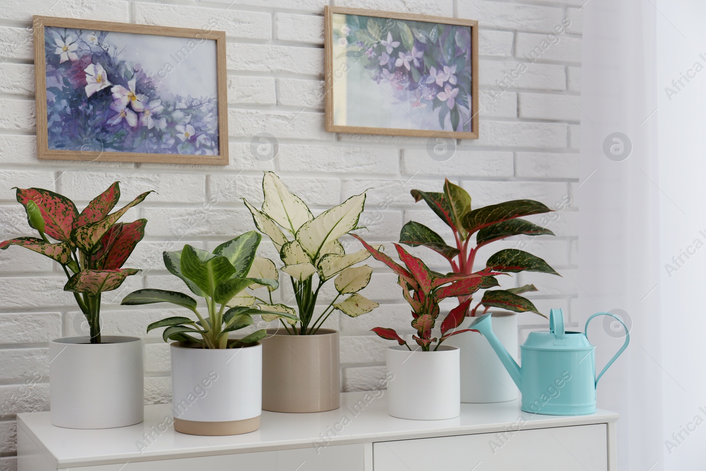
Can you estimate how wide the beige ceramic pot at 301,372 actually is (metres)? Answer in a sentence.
The real-world width of the beige ceramic pot at 301,372 is close to 0.12 metres.

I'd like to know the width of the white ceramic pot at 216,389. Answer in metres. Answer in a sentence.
The physical width of the white ceramic pot at 216,389 comes out to 0.13 metres.

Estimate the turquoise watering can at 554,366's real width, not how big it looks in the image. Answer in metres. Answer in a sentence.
Side to side, the width of the turquoise watering can at 554,366 is about 0.22 metres.

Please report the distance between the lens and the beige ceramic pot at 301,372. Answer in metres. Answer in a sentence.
The distance from the camera to the beige ceramic pot at 301,372 comes out to 1.57 metres.

